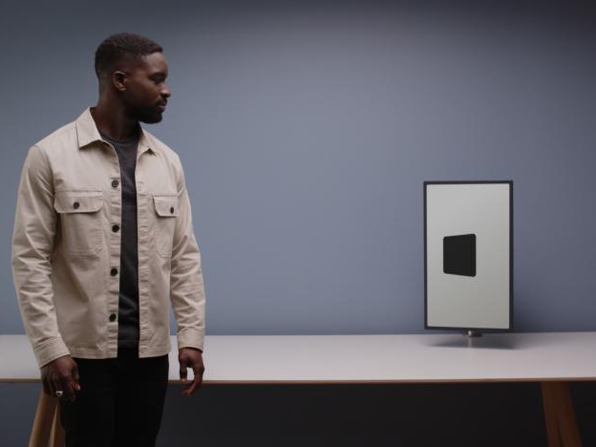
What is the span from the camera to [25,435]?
2.63 metres

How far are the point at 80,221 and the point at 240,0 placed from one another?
4.33ft

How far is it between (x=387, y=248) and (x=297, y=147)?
51 centimetres

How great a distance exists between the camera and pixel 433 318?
232 centimetres

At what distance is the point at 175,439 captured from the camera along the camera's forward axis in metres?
2.61

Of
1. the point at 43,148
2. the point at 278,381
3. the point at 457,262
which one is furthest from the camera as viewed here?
the point at 457,262

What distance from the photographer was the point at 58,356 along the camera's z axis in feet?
4.88

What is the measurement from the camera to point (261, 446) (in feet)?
8.57

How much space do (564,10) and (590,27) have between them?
115 mm

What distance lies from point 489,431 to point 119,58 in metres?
1.92

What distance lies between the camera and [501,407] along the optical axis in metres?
2.61

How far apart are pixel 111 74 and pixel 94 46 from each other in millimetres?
1029

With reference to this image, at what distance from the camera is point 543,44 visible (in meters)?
2.56

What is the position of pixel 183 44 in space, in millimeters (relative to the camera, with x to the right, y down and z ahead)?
(-423, -663, 2555)

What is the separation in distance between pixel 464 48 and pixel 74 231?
165 cm

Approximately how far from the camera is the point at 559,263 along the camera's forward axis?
2573mm

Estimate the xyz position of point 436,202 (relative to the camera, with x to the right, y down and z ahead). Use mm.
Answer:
(463, -69, 2310)

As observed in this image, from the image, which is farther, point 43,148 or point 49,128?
point 49,128

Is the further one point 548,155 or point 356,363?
point 548,155

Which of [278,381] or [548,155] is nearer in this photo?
[278,381]

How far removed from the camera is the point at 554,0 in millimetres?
2553

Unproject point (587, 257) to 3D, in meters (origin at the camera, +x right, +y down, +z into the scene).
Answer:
(1.09, 0.13, 2.58)

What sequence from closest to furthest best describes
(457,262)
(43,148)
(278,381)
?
(43,148) → (278,381) → (457,262)
